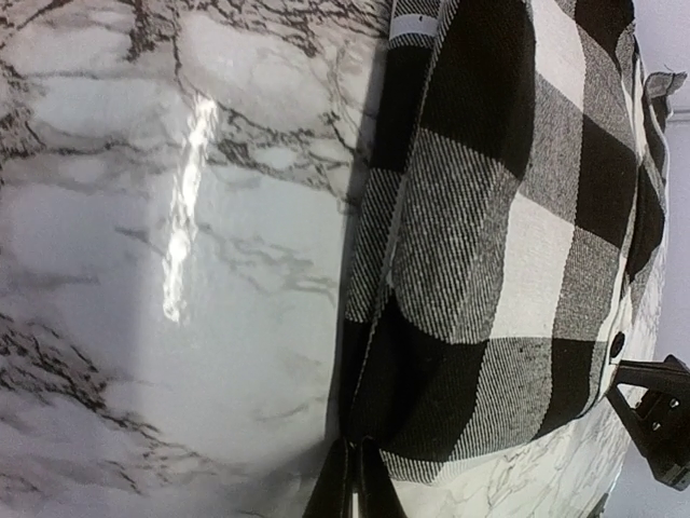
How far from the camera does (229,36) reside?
67 mm

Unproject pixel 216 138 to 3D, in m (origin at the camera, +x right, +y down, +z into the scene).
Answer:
(-0.028, -0.027, 0.069)

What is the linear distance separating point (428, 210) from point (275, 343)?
0.152 ft

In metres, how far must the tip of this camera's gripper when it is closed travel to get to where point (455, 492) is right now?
0.08

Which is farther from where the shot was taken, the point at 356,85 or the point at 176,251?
the point at 356,85

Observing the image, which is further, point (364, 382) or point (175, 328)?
point (364, 382)

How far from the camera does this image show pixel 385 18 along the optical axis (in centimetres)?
9.1

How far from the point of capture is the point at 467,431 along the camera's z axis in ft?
0.32

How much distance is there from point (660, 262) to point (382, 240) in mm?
576

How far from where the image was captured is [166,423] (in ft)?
0.22

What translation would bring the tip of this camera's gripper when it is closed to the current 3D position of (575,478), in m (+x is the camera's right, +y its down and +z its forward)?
(0.213, 0.150, 0.170)

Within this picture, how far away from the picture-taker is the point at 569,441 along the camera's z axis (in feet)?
0.73

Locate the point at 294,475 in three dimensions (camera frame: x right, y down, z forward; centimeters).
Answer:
(-1.6, 5.7, 8.7)

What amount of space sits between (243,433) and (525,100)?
0.359 ft

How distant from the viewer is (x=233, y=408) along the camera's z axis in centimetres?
7.7

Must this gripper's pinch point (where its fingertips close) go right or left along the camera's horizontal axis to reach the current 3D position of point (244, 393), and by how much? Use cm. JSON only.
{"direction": "left", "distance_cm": 2.6}

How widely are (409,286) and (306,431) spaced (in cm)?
4.6

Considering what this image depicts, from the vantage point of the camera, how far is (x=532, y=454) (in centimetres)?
17.9

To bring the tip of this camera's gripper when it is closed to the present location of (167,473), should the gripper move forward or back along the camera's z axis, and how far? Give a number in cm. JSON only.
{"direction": "back", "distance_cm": 2.5}

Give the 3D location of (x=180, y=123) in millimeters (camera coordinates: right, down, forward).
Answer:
(-35, -29, 65)

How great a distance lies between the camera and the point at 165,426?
2.65 inches

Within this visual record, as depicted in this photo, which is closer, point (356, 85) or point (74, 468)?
point (74, 468)

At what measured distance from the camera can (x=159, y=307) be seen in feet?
0.22

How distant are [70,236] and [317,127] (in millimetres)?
60
